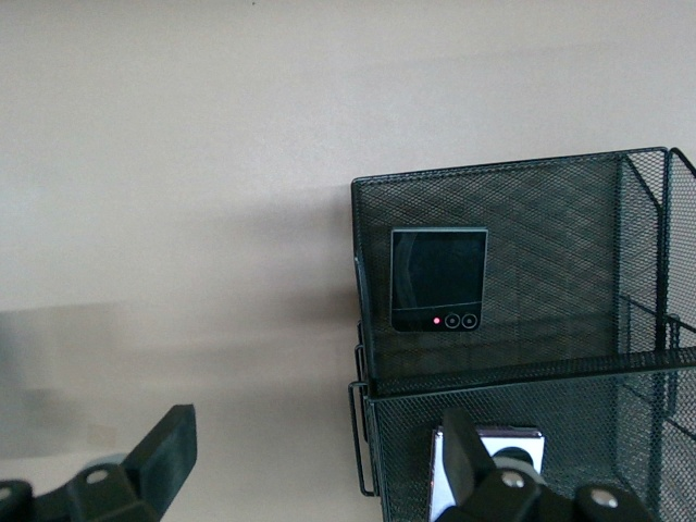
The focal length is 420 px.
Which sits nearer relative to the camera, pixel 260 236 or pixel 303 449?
pixel 260 236

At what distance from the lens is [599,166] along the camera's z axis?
0.38m

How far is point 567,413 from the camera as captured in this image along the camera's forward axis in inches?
16.77

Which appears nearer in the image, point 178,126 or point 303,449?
point 178,126

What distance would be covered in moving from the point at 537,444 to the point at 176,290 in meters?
0.34

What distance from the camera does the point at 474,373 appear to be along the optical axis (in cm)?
27.9

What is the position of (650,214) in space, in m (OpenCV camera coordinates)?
(0.247, -0.040, 0.343)

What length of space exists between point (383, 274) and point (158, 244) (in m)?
0.22

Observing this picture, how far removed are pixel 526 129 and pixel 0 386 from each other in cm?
57.9

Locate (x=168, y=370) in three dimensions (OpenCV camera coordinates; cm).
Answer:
(-18.5, 10.9, 42.5)

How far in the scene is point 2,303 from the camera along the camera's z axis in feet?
1.36

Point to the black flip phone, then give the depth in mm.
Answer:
(437, 280), 323 mm

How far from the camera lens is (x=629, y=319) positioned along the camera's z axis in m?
0.40

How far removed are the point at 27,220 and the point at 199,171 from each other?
17.5 cm

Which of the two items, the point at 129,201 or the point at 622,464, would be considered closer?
the point at 129,201

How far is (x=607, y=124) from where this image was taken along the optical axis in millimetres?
379

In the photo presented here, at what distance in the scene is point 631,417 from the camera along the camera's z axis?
401mm

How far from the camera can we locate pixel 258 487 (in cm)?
44.8
